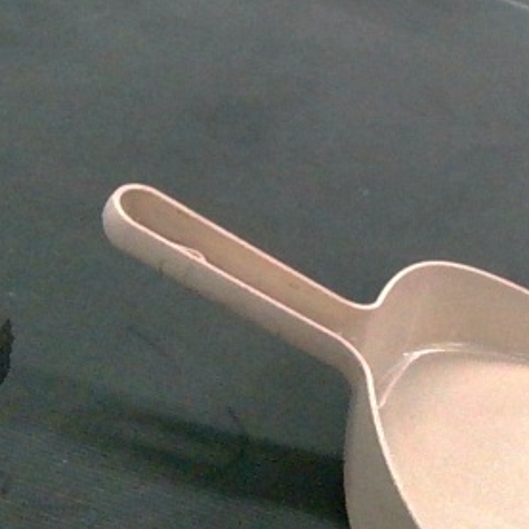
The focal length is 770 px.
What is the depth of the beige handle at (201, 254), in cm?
34.6
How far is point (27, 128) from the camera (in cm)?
55.5
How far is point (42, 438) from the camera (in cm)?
33.2
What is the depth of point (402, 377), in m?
0.425
